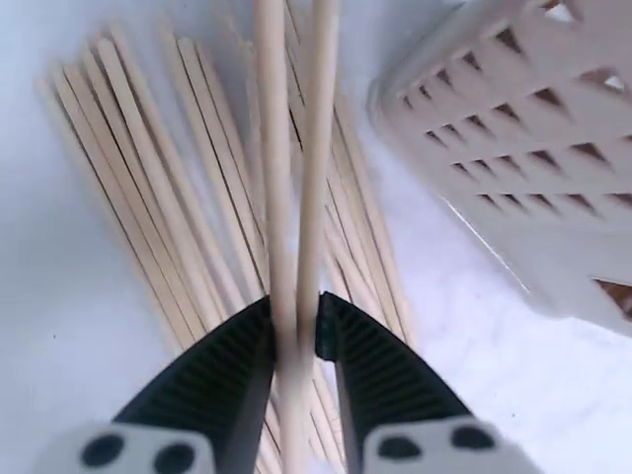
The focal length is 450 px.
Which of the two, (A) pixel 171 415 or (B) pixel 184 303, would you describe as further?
(B) pixel 184 303

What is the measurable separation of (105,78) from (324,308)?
0.438ft

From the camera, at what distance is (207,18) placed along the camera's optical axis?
7.71 inches

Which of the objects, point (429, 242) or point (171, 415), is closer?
point (171, 415)

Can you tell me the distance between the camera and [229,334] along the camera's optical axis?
11.2 centimetres

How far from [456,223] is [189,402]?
0.166m

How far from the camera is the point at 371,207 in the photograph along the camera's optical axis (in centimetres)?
20.9

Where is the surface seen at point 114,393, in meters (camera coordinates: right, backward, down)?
(-0.086, -0.196, 0.072)

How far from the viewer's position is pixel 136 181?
0.189m

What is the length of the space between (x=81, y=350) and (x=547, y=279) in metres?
0.206

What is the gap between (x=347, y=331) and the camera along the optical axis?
115 millimetres

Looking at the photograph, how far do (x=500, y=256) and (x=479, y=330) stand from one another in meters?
0.038

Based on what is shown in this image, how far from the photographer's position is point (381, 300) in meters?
0.213

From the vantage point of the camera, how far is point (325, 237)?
20.8 cm

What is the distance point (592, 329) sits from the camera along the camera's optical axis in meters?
0.237

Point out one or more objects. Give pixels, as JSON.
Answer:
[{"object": "cream slotted basket", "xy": [513, 118]}]

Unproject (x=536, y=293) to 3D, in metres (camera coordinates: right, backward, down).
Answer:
(0.113, -0.225, 0.032)
